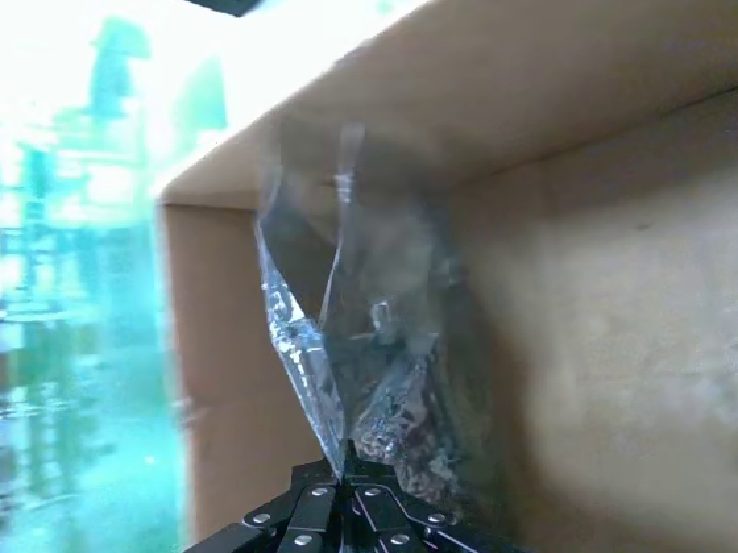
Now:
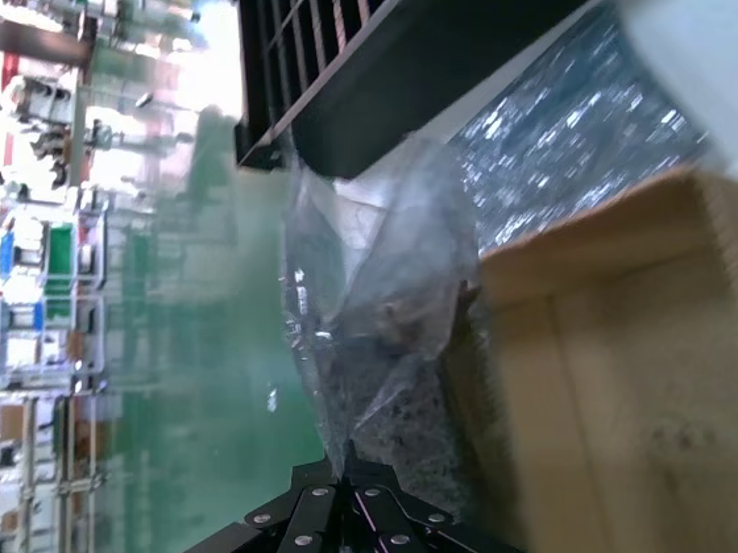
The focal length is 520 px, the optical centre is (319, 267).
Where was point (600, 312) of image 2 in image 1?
[633, 177]
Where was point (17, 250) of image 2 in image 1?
out of view
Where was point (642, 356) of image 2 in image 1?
[708, 247]
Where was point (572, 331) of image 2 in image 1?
[579, 211]
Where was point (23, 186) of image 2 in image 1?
out of view
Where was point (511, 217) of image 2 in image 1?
hidden
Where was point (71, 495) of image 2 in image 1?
out of view
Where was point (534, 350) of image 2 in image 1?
[511, 246]
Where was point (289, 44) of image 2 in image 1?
out of view
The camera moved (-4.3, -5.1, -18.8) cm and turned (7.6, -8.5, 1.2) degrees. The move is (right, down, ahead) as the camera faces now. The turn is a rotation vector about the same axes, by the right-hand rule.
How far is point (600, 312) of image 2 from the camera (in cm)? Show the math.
Match in image 1: (633, 177)
Lens distortion: small
With the camera's turn undone = (633, 177) rotated by (-7.6, 8.5, -1.2) degrees = (742, 233)
Disparity in x = 742 − 600 = 142 px
Pixels from centre = 742 − 319 = 423 px
Depth = (focal length × move right − pixels from centre × move ahead) ÷ disparity = (520 × (-4.3) − 423 × (-18.8)) ÷ 142 = (-2236 − (-7952.4)) ÷ 142 = 5716.4 ÷ 142 = 40.3 cm
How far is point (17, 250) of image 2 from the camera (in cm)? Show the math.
Match in image 1: out of view, so can't triangulate
Depth by eye ≈ 589.2 cm
